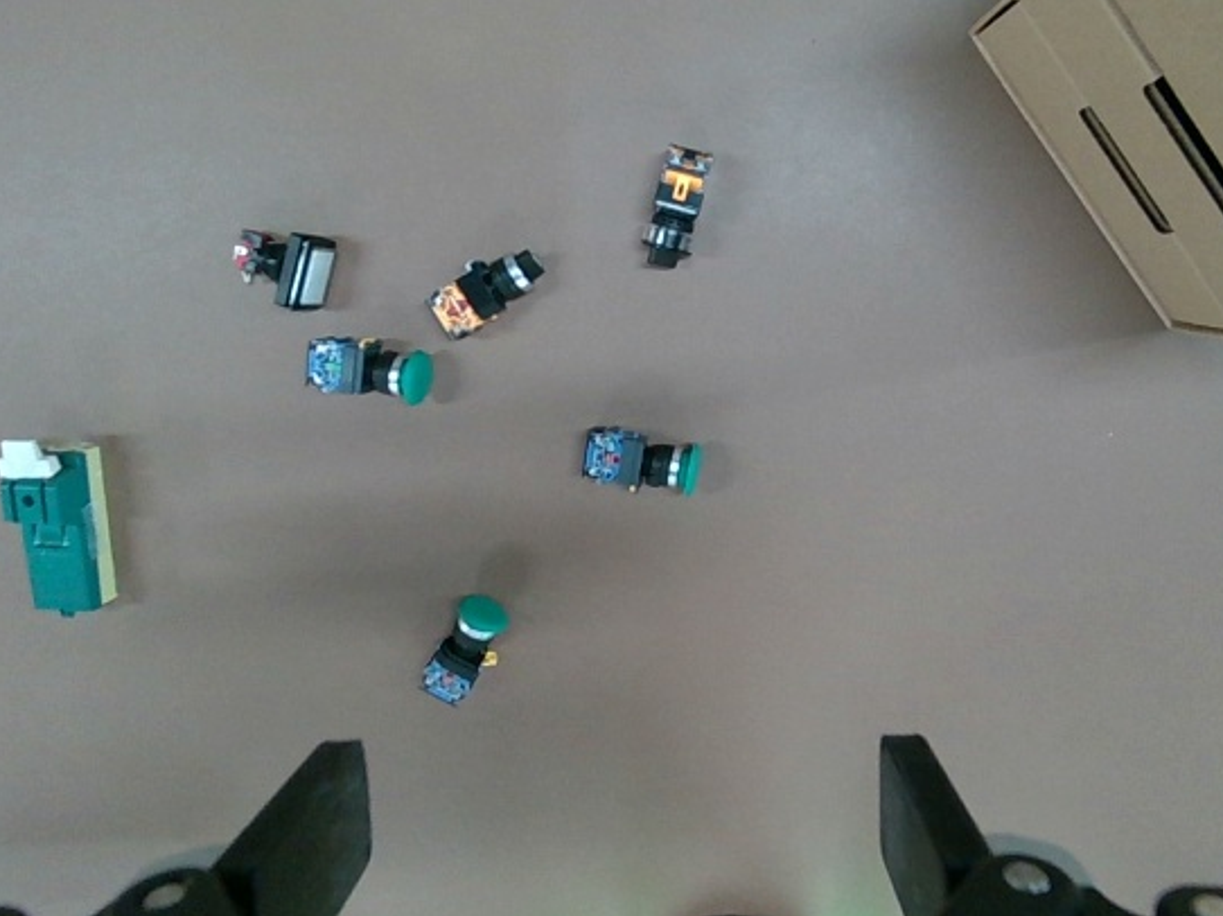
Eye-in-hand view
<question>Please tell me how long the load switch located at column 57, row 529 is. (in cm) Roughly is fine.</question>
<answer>Approx. 13 cm.</answer>
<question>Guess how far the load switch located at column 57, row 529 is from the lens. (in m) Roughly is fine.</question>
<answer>Approx. 0.61 m.</answer>
